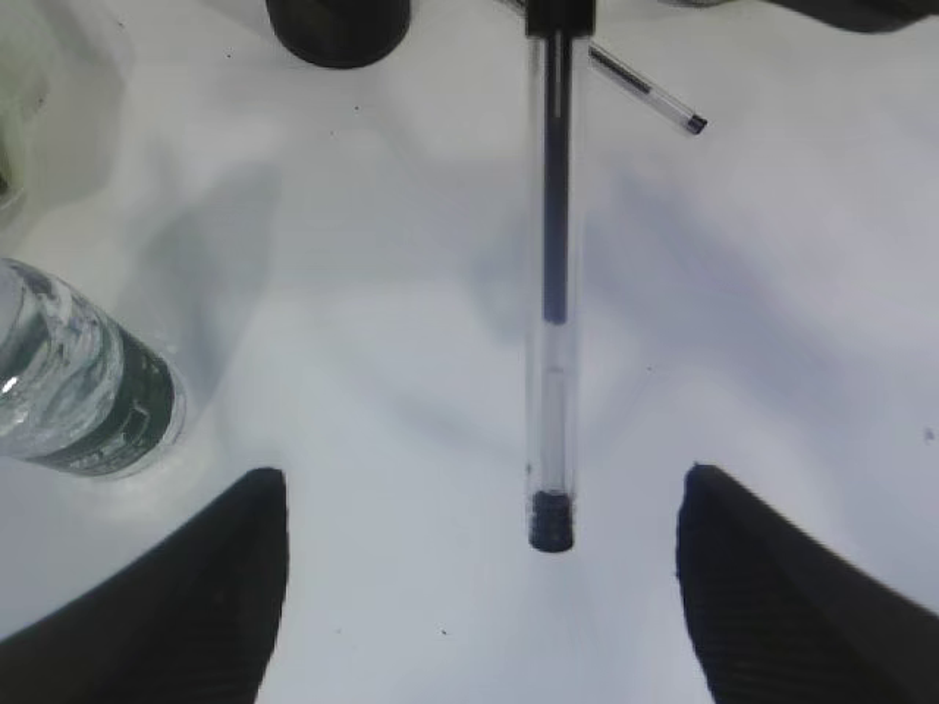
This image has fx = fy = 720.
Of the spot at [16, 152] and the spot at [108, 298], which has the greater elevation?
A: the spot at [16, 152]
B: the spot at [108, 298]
A

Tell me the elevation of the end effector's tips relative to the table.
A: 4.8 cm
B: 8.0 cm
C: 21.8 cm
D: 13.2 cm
C

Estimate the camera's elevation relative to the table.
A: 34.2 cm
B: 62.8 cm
A

